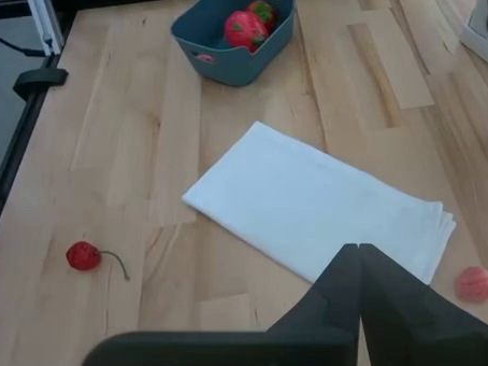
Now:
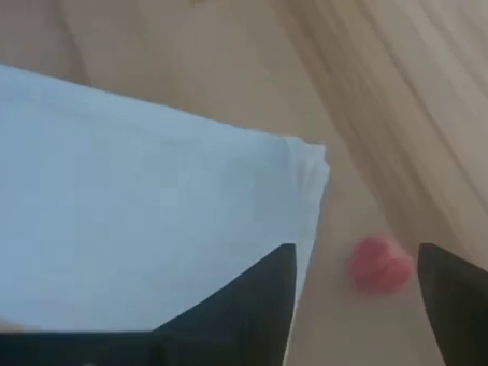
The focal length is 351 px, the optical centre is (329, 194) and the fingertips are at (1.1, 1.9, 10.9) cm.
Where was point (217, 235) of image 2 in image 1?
[386, 243]
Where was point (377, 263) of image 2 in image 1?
[475, 278]
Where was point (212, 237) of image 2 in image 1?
[383, 244]
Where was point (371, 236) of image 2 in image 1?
[472, 266]
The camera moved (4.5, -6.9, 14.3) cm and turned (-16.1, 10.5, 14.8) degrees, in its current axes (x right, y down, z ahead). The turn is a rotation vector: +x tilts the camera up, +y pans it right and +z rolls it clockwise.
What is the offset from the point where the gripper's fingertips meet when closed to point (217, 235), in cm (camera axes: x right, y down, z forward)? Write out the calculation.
In image 1: (386, 243)
Lens distortion: small
With the camera's turn undone = (386, 243) rotated by (16.1, -10.5, -14.8) degrees = (319, 137)
Parallax in x = 319 - 217 = 102 px
Pixels from centre = 319 - 329 = -10 px
Depth = (focal length · move right - pixels from centre · move ahead) / parallax = (351 · 4.5 - (-10) · 14.3) / 102 = (1579.5 - (-143)) / 102 = 1722.5 / 102 = 16.9 cm
Right of the camera = (x - centre x) · depth / focal length = (217 - 329) · 16.9 / 351 = -5.4 cm
Down from the camera = (y - centre y) · depth / focal length = (235 - 194) · 16.9 / 351 = 2.0 cm
From the fingertips = (right, down, depth) - fingertips = (-5.4, 2.0, 16.9) - (1.1, 1.9, 10.9) = (-6.5, 0.1, 6.0) cm
Would the fingertips close on that exact spot? no
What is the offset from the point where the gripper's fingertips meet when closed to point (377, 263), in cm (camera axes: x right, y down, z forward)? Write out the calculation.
In image 1: (475, 278)
Lens distortion: small
With the camera's turn undone = (475, 278) rotated by (16.1, -10.5, -14.8) degrees = (406, 148)
Parallax in y = 148 - 263 = -115 px
Pixels from centre = 148 - 194 = -46 px
Depth = (focal length · move down - pixels from centre · move ahead) / parallax = (351 · (-6.9) - (-46) · 14.3) / (-115) = (-2421.9 - (-657.8)) / (-115) = -1764.1 / (-115) = 15.3 cm
Right of the camera = (x - centre x) · depth / focal length = (377 - 329) · 15.3 / 351 = 2.1 cm
Down from the camera = (y - centre y) · depth / focal length = (263 - 194) · 15.3 / 351 = 3.0 cm
From the fingertips = (right, down, depth) - fingertips = (2.1, 3.0, 15.3) - (1.1, 1.9, 10.9) = (1.0, 1.1, 4.4) cm
Would the fingertips close on that exact spot? no
